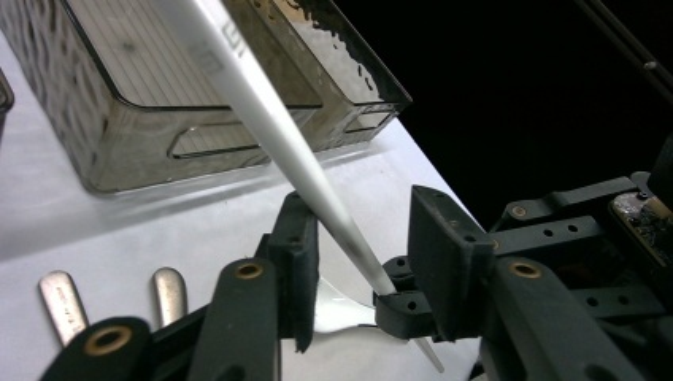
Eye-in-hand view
Compute the depth of point (62, 73) in camera coordinates. In centimetres, please. Answer in JSON.
Answer:
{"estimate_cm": 17.9}
Give the depth of the white chopstick at (278, 132) relative to the camera. In centimetres, please. Answer in JSON.
Answer:
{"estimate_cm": 6.5}
Could you check if point (210, 253) is closer to the camera than 10 cm? Answer in JSON.
Answer:
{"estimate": false}
Give me the depth of point (354, 48). In centimetres, please. Answer in JSON.
Answer:
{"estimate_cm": 45.7}
Is point (378, 92) out past 20 cm from the camera? Answer in JSON.
Answer:
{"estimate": true}
Is point (176, 130) or is point (288, 269) the farther one from the camera? Answer in JSON.
Answer:
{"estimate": "point (176, 130)"}
From this vantage point, how far off is point (376, 165)? In centimetres, please. Answer in JSON.
Answer:
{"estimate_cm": 43.8}
distance point (354, 48) and the white chopstick at (278, 132)
In centimetres, please. Answer in JSON.
Answer:
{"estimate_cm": 43.3}
